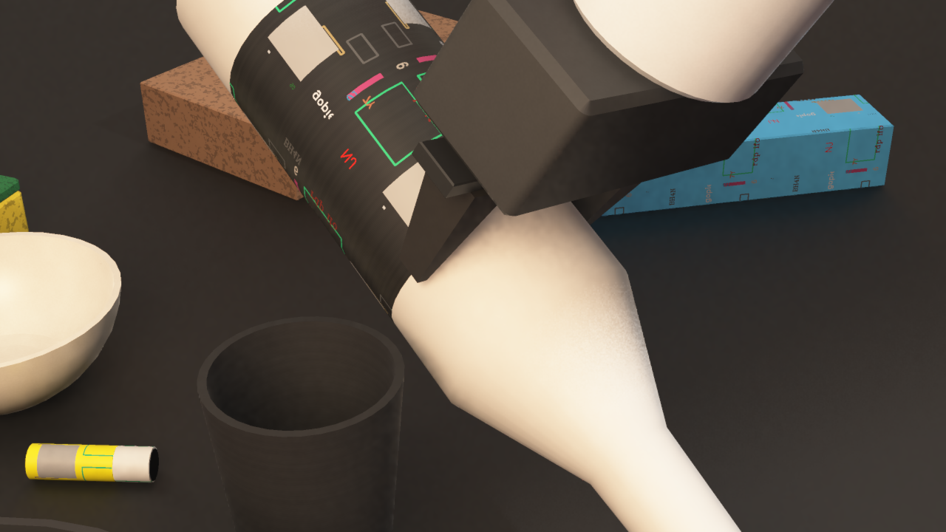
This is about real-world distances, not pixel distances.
How far is the spot at (219, 363) to the spot at (852, 160)? 42.3 centimeters.
How far is the spot at (356, 149) from the battery at pixel (92, 462)? 17.7 centimeters.
Along the viewing direction, how far away is the battery at pixel (92, 462)? 54.3 centimeters.
So how much further back is the spot at (852, 160) than the spot at (273, 440), then? 33.3 centimeters.
Nearer to camera: the spot at (94, 321), or the spot at (219, 363)? The spot at (219, 363).
closer to camera: the spot at (116, 281) or the spot at (356, 149)? The spot at (356, 149).
Are the camera and the spot at (0, 90) separated by more than 59 centimeters? Yes.
What's the distance between the spot at (94, 321) and the spot at (116, 281)? 3.2 centimeters.
